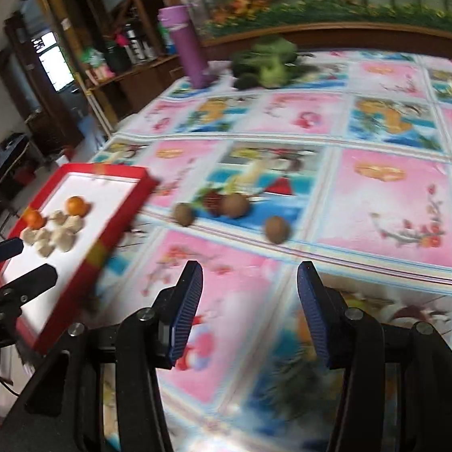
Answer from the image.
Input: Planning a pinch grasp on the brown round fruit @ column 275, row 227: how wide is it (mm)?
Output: 20
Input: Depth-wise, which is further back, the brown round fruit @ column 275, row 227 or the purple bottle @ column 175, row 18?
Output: purple bottle
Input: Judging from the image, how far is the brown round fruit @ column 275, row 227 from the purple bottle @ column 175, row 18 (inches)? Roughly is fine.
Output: 20
